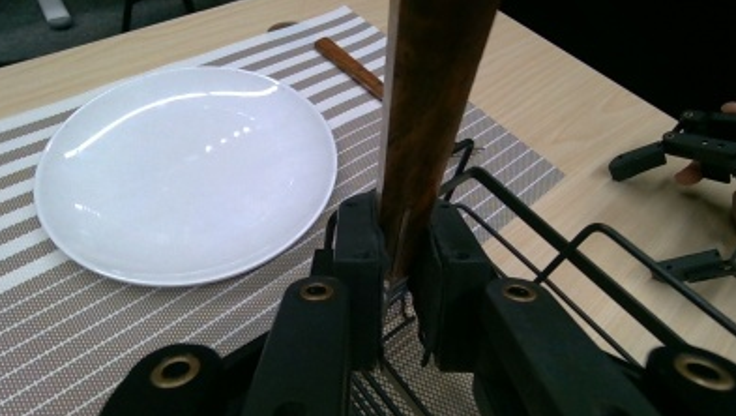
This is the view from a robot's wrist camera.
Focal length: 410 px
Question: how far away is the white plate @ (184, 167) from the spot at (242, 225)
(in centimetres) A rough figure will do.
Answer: Approx. 7 cm.

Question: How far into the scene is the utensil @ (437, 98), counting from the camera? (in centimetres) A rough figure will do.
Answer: Approx. 6 cm.

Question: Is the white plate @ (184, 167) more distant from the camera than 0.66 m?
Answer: Nope.

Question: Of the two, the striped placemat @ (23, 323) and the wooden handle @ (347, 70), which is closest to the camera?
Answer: The striped placemat.

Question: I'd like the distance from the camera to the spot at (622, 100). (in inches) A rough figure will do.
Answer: Approx. 16 in.

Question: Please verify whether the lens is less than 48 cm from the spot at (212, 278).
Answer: Yep.

